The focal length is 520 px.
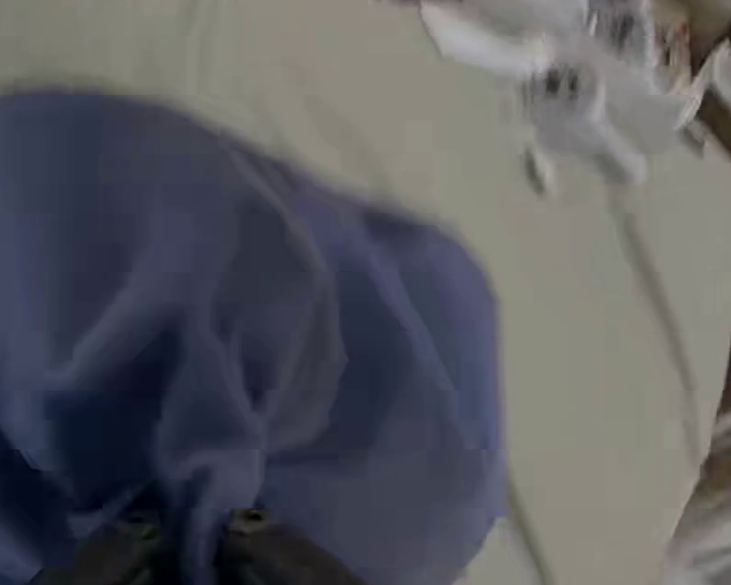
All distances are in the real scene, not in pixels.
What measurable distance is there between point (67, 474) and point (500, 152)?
338mm

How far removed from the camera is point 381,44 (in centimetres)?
39.5

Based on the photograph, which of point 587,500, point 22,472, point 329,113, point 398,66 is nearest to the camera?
point 22,472

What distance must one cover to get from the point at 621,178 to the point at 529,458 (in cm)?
31.5

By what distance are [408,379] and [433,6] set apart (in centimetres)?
45.1

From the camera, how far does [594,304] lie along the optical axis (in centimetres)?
31.6

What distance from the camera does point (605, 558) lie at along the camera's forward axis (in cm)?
21.9

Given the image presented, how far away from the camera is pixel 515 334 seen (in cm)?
26.7

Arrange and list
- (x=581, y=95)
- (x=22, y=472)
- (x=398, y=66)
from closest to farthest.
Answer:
(x=22, y=472), (x=398, y=66), (x=581, y=95)

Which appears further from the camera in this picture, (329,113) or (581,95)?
(581,95)

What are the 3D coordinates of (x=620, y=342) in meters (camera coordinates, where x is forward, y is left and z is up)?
(0.307, -0.159, -0.030)

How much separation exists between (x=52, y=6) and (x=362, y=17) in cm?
25.3

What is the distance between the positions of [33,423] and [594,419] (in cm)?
25.6

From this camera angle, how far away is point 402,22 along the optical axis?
0.442 meters

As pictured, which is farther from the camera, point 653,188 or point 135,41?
point 653,188

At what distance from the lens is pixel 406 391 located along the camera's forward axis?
183 mm

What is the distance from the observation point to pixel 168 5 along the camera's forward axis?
12.41 inches

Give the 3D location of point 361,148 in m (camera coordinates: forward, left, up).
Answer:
(0.299, 0.000, 0.083)

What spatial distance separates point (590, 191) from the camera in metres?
0.399

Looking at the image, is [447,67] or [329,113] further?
[447,67]

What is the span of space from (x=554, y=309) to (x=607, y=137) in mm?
231

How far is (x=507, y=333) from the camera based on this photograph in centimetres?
26.5

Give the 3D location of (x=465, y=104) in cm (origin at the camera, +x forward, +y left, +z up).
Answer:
(39.0, -8.3, 14.0)
